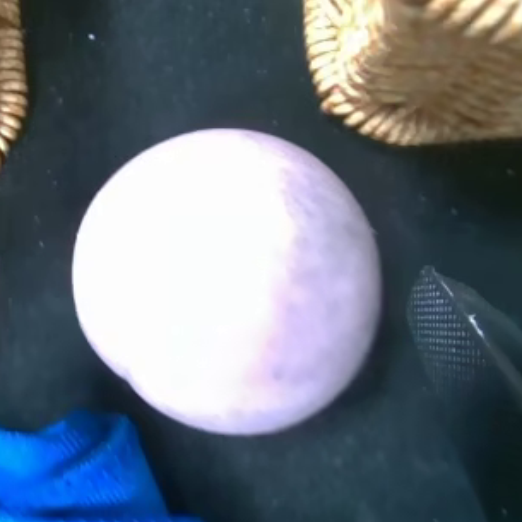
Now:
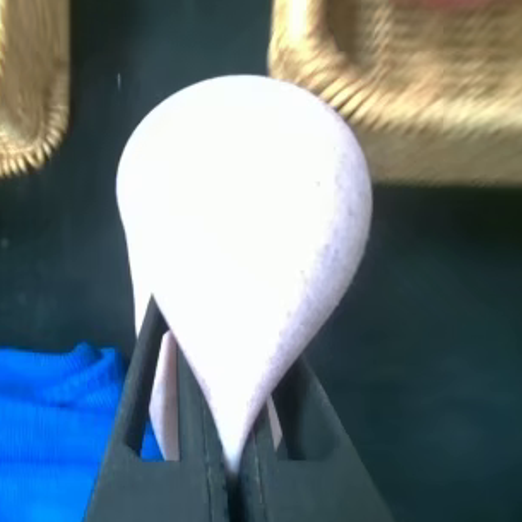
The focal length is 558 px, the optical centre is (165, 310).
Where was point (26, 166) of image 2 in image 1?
out of view
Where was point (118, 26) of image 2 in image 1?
out of view
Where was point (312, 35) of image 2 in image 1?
out of view
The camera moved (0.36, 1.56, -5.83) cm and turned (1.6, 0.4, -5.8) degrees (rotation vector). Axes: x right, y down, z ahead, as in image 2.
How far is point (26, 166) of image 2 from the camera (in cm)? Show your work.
Match in image 1: out of view, so can't triangulate
Estimated depth ≈ 21.4 cm
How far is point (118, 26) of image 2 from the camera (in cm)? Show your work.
Match in image 1: out of view, so can't triangulate
Estimated depth ≈ 21.1 cm
